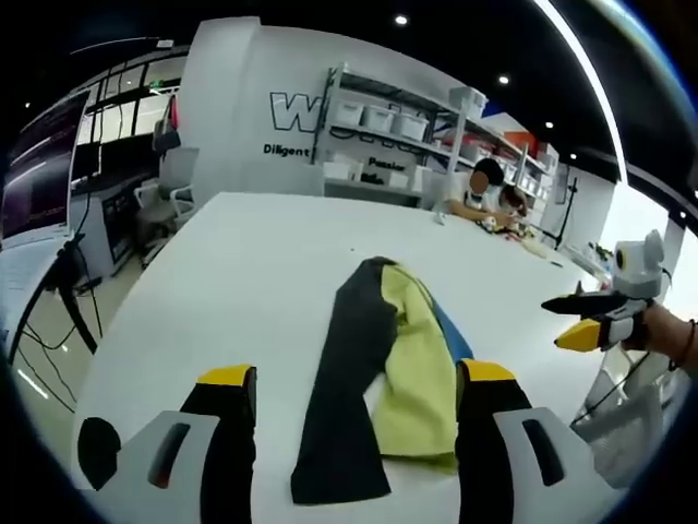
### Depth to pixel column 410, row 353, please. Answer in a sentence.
The image puts pixel column 410, row 353 at a depth of 29.0 centimetres.

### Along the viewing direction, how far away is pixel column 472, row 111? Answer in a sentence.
The image puts pixel column 472, row 111 at a depth of 216.0 centimetres.

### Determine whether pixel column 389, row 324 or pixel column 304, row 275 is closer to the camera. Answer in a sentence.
Pixel column 389, row 324 and pixel column 304, row 275 differ in depth, and the closer of them is pixel column 389, row 324.

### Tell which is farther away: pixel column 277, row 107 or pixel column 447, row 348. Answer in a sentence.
Of pixel column 277, row 107 and pixel column 447, row 348, the one sitting further away is pixel column 277, row 107.

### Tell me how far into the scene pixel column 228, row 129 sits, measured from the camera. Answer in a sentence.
The camera sees pixel column 228, row 129 at a depth of 187.4 centimetres.

